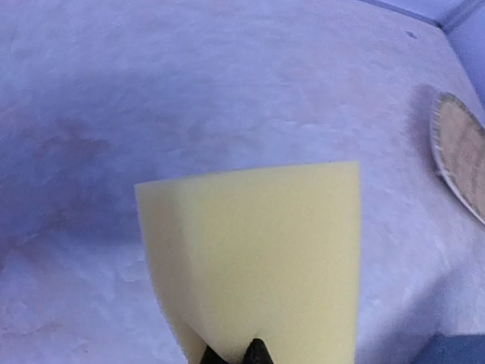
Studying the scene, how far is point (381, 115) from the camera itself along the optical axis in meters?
0.354

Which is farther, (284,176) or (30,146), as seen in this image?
(30,146)

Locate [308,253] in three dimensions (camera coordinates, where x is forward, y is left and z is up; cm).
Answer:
(9.4, -2.0, -2.1)

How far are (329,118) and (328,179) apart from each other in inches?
9.34

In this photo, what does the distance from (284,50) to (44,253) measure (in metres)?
0.296

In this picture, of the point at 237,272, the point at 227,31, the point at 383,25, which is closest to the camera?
the point at 237,272

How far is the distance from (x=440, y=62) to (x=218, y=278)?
1.910 ft

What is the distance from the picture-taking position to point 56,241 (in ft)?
0.637

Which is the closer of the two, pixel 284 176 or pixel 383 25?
pixel 284 176

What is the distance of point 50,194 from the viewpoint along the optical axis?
202 mm

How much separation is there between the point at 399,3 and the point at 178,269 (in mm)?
643

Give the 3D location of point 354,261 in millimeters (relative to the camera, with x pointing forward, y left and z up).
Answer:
(105, -38, -27)

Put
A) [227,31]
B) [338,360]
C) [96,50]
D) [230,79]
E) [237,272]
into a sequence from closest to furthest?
1. [237,272]
2. [338,360]
3. [96,50]
4. [230,79]
5. [227,31]

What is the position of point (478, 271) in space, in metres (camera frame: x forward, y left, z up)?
(0.343, -0.312, -0.115)

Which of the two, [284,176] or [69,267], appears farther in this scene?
[69,267]

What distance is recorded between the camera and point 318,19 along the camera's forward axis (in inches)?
14.83

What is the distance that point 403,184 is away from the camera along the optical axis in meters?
0.329

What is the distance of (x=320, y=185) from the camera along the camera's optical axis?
0.317ft

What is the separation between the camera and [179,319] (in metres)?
0.085

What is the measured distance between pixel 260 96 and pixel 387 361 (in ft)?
0.904

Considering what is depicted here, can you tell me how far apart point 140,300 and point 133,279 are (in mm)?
15

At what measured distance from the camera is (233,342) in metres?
0.080

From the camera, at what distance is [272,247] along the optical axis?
0.086 meters
